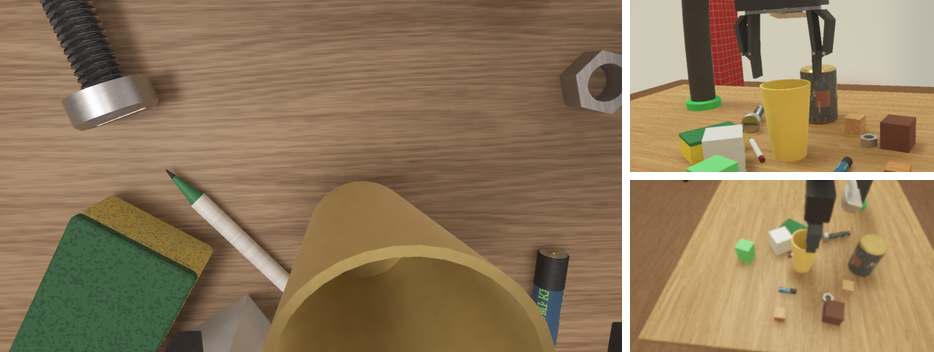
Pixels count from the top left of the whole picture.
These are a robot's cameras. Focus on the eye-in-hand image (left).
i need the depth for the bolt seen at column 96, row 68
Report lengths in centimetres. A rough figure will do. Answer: 18 cm
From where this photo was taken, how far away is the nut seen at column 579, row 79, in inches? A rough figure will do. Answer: 8 in
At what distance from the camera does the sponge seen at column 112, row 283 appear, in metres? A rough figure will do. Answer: 0.19 m
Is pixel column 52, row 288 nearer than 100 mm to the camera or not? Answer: no
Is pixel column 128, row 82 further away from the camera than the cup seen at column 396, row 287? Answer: no
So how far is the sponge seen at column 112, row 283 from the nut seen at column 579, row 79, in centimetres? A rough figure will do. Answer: 23 cm
